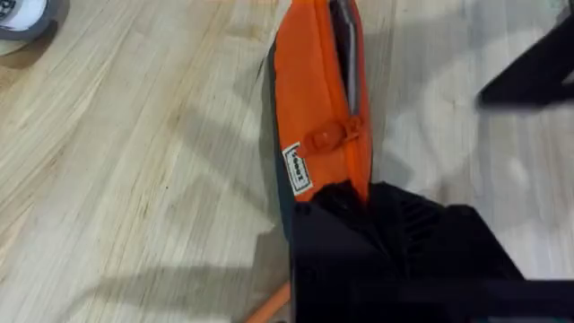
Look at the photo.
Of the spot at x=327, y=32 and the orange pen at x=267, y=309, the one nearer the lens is the spot at x=327, y=32.
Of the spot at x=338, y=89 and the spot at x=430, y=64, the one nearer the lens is the spot at x=338, y=89.
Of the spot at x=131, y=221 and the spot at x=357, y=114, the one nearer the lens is the spot at x=357, y=114.
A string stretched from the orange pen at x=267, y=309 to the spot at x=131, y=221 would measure 13 cm.
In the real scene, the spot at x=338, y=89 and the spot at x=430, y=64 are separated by 23 cm, point to point.
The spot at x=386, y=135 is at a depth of 32 cm.
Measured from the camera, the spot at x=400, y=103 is 34 cm away.
